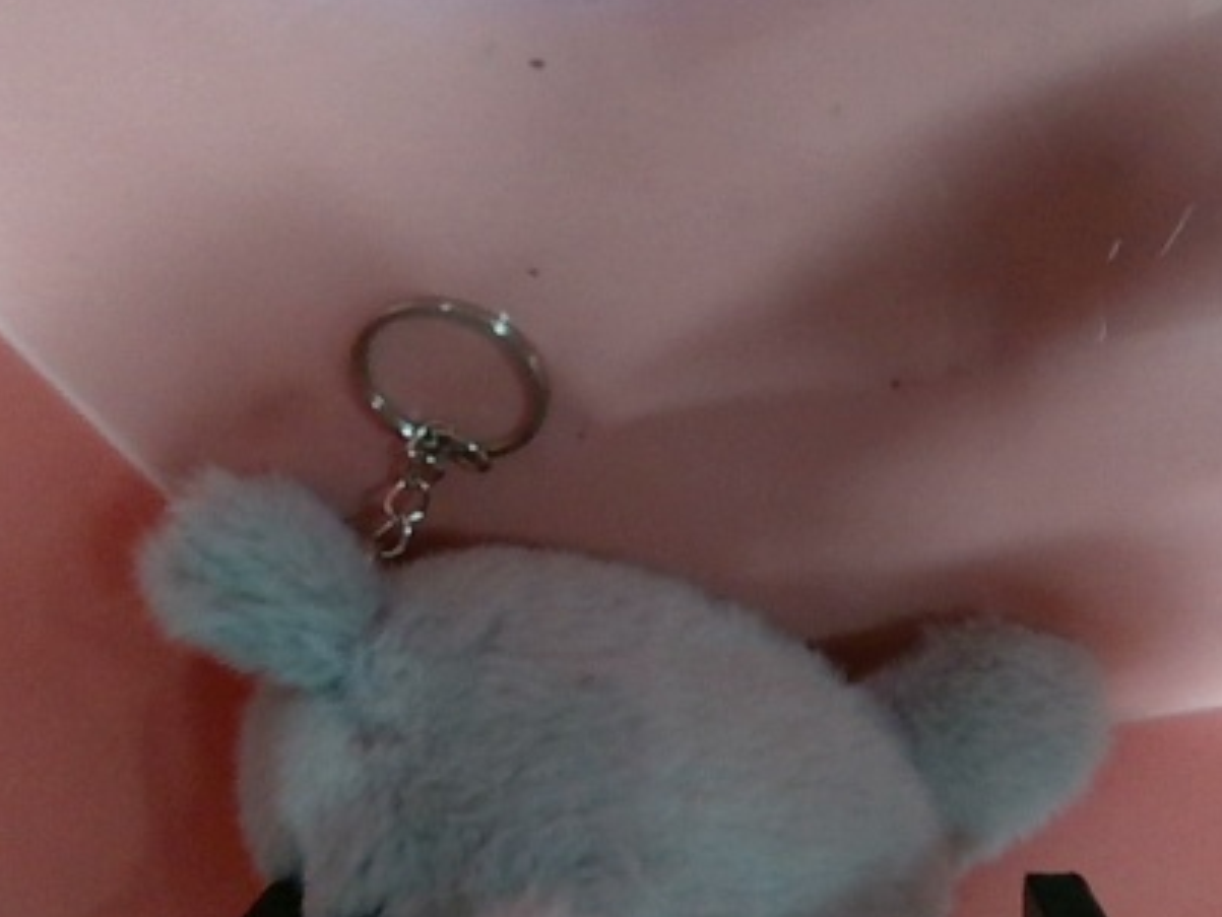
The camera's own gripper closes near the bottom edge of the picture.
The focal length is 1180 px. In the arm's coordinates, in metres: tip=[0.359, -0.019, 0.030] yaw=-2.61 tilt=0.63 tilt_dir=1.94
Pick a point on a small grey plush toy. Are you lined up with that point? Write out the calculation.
Small grey plush toy: at (626, 860)
Going straight down, the gripper lands at: (716, 693)
Offset right in the image ~ -0.002 m
Offset up in the image ~ 0.034 m (as if seen from straight overhead; perspective puts the point's pixel below the landing spot)
Image right, in the arm's axes = (cos(yaw), sin(yaw)) = (cos(-2.61), sin(-2.61)) = (-0.862, -0.507)
Image up, in the arm's axes = (-sin(yaw), cos(yaw)) = (0.507, -0.862)
Move = offset right * image right + offset up * image up = -0.002 * (-0.862, -0.507) + 0.034 * (0.507, -0.862) = (0.019, -0.028) m
Goal = tip + move = (0.359, -0.019) + (0.019, -0.028) = (0.378, -0.047) m
Distance to move = sqrt(0.019**2 + (-0.028)**2) = 0.034 m
Lined up (within 0.02 m)? 0.034 >= 0.02, so no
